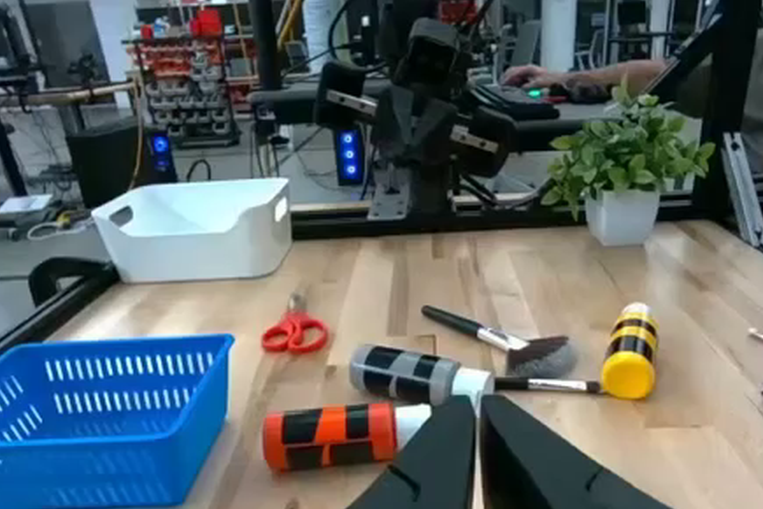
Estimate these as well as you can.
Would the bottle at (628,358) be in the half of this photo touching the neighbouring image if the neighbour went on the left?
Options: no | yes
no
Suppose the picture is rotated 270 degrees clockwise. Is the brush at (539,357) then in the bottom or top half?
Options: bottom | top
top
